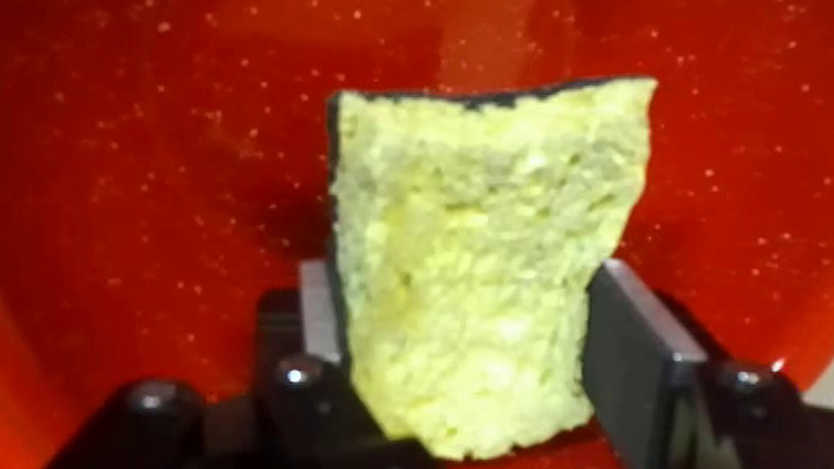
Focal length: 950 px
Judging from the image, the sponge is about 6.2 centimetres long.
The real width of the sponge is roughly 4.4 centimetres.
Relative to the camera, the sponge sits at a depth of 15.1 centimetres.
